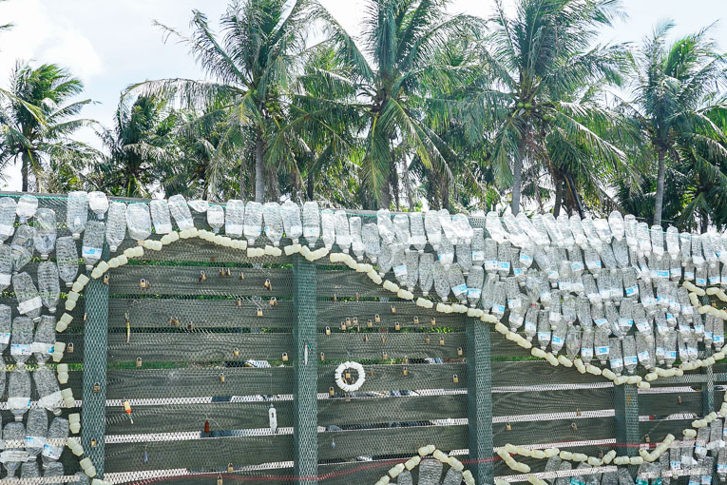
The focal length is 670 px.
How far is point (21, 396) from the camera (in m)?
3.080
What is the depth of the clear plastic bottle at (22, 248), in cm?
315.8
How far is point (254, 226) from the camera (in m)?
3.580
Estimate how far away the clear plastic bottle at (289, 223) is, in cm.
365.4
